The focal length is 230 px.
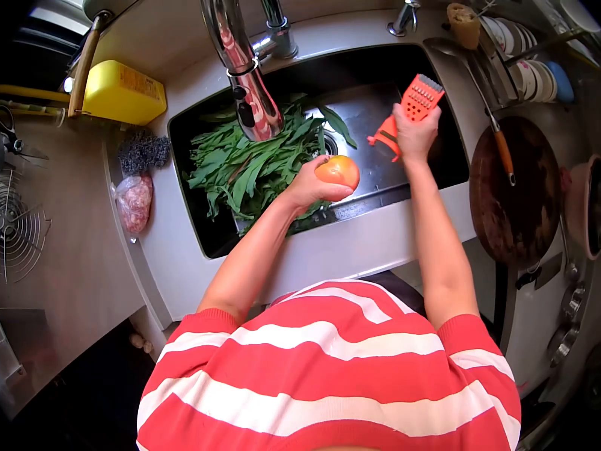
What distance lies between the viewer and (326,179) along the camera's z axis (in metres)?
0.36

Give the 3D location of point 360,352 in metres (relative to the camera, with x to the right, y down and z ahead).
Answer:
(0.061, 0.130, 0.205)

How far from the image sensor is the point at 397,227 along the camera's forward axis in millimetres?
425

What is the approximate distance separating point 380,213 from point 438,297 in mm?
200

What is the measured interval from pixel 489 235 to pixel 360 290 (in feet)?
1.06

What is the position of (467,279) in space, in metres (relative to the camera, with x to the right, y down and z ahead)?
(0.243, 0.076, 0.265)

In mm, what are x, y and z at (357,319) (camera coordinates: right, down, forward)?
(69, 114, 260)

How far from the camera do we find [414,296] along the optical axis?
0.40 metres

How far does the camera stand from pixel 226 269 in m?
0.34

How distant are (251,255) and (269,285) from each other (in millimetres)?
140

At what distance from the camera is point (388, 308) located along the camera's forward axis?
0.31 meters

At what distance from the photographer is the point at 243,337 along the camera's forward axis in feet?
0.72

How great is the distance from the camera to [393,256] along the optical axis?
43.4 cm

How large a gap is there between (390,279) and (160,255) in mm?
520

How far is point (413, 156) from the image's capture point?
323mm

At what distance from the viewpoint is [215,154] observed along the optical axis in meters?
0.52
